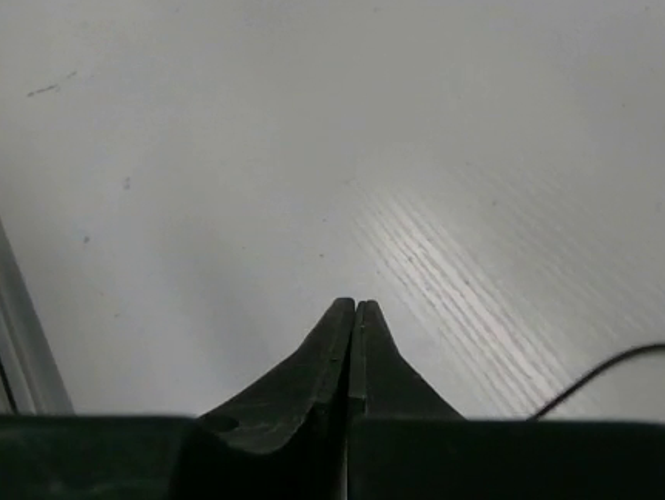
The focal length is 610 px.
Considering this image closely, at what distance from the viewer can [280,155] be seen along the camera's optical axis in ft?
1.09

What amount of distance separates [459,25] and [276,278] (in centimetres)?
16.6

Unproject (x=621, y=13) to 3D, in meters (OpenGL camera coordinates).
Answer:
(0.143, 0.117, -0.285)

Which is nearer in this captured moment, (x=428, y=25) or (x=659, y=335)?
(x=659, y=335)

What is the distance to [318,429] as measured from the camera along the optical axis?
0.07m

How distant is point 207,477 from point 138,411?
288 millimetres

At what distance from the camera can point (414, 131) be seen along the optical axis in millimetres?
304

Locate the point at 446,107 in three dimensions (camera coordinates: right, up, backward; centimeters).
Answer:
(5.8, 7.3, -30.3)

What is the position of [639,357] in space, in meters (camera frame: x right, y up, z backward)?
(0.119, -0.042, -0.226)

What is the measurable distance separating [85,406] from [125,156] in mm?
148

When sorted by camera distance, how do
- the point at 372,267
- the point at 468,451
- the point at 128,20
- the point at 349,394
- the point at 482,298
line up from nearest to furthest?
the point at 468,451, the point at 349,394, the point at 482,298, the point at 372,267, the point at 128,20

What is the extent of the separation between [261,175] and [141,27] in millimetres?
170

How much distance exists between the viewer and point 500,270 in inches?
10.26

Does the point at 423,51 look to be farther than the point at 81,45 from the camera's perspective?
No

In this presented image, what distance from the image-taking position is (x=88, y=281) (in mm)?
350

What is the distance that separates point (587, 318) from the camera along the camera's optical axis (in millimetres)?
239

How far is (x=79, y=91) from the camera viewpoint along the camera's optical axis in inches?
16.43

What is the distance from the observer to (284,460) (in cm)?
4.9

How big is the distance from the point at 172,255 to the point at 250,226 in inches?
1.89

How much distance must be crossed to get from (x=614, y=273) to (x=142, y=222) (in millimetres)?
250

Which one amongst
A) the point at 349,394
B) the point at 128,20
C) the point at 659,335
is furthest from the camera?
the point at 128,20

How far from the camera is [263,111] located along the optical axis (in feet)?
1.14
